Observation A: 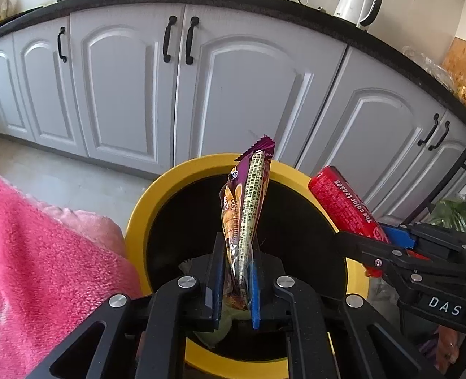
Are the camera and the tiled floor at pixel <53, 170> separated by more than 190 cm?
No
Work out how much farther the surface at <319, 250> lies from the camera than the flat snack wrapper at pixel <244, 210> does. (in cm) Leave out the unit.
19.1
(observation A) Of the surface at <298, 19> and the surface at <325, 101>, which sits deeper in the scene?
surface at <325, 101>
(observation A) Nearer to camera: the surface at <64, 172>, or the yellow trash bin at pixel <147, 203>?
yellow trash bin at pixel <147, 203>
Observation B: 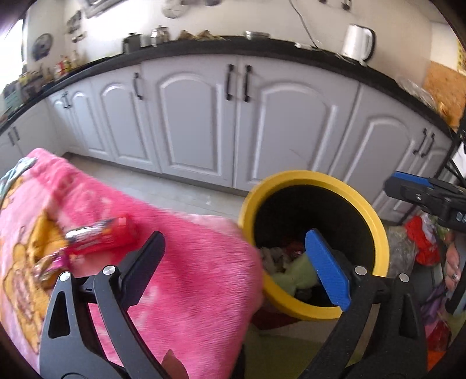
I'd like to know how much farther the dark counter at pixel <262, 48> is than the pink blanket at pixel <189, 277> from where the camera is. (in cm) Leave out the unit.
25.9
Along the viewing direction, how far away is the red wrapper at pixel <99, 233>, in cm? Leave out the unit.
14.2
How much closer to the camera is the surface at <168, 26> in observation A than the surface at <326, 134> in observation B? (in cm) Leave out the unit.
14.9
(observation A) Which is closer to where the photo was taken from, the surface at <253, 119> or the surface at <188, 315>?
surface at <188, 315>
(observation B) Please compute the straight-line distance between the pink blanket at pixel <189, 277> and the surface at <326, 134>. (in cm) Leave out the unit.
60.6
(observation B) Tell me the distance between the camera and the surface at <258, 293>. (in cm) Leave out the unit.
15.6
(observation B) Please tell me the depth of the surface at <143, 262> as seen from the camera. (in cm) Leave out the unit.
7.9
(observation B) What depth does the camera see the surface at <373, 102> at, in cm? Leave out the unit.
40.7
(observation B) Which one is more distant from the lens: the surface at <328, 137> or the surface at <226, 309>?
surface at <328, 137>
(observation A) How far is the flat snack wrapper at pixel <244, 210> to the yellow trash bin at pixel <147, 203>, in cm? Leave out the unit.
15.1
